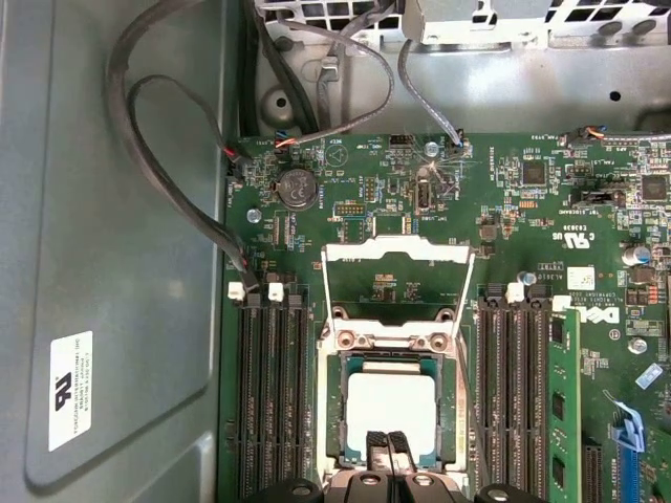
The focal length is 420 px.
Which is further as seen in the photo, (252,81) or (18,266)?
(252,81)

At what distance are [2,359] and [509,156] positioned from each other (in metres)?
0.218

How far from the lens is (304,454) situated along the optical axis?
215 millimetres

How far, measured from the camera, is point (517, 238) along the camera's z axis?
0.211 meters

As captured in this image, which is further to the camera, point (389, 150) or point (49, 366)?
point (389, 150)

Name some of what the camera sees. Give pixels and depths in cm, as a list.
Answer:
- small silvery-grey square cpu (390, 403): 20.3 cm
- thin metal frame cover (399, 247): 16.4 cm

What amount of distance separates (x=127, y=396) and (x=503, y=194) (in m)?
0.191

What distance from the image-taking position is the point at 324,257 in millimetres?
167

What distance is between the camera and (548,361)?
201 mm

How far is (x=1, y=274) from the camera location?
0.310ft

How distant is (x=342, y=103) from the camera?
9.50 inches

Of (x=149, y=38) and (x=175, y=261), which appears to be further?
(x=175, y=261)

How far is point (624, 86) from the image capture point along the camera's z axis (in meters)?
0.224

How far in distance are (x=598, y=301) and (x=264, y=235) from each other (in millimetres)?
173

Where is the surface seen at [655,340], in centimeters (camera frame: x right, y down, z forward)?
(15.7, 4.1, 20.2)

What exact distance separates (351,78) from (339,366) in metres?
0.163

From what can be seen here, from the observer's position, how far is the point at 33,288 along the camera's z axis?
0.340 ft

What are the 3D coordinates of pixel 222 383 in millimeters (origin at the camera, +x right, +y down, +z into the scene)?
(-60, 68, 221)
